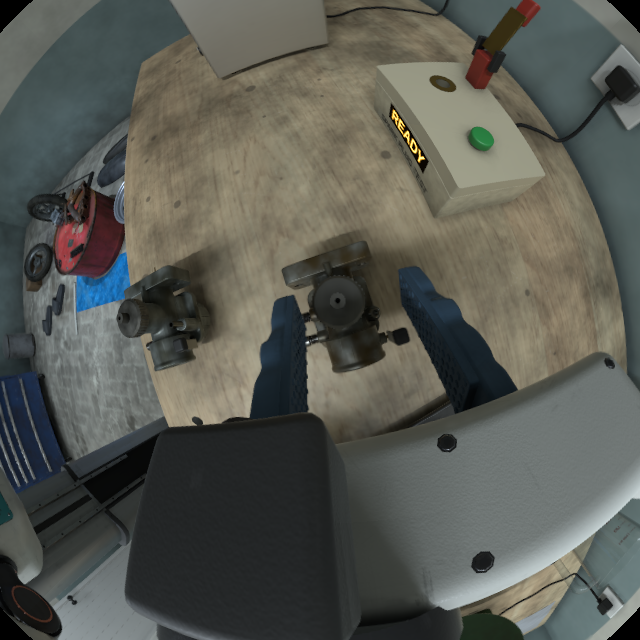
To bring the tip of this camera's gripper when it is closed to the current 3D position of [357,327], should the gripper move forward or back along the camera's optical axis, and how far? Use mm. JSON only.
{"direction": "forward", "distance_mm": 33}

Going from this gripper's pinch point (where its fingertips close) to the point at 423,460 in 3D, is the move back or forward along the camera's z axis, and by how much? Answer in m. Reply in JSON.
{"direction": "back", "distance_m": 0.094}

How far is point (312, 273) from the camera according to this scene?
0.550ft

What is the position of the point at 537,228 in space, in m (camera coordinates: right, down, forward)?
(0.250, -0.105, 0.210)

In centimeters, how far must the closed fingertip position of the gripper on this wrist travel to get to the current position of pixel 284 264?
11.9

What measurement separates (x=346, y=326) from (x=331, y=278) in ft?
0.090

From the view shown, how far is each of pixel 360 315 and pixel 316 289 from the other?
0.028m

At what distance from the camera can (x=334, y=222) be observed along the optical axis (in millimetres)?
237

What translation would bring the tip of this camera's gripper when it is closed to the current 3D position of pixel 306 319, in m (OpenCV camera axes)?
(0.000, 0.005, 0.049)

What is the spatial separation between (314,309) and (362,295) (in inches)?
1.07

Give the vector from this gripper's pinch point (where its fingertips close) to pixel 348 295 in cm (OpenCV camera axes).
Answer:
(2.5, -0.8, 0.2)

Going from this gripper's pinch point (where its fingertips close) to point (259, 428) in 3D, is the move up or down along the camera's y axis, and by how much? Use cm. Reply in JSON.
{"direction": "down", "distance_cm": 2.1}

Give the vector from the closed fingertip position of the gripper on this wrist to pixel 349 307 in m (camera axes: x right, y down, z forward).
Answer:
(0.025, -0.002, 0.002)

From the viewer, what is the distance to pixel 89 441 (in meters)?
1.362

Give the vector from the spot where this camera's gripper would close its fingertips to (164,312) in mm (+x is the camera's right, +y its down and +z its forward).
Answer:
(-119, -1, 52)

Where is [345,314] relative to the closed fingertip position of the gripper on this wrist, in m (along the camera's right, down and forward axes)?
(0.023, 0.002, 0.002)

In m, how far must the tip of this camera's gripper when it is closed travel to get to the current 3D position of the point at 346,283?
0.028

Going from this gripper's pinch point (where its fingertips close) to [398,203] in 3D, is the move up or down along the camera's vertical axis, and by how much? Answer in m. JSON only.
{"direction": "up", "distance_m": 0.110}

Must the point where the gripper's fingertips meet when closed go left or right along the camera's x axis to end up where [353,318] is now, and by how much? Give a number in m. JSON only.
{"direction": "right", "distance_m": 0.028}

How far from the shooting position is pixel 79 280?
1.344 meters
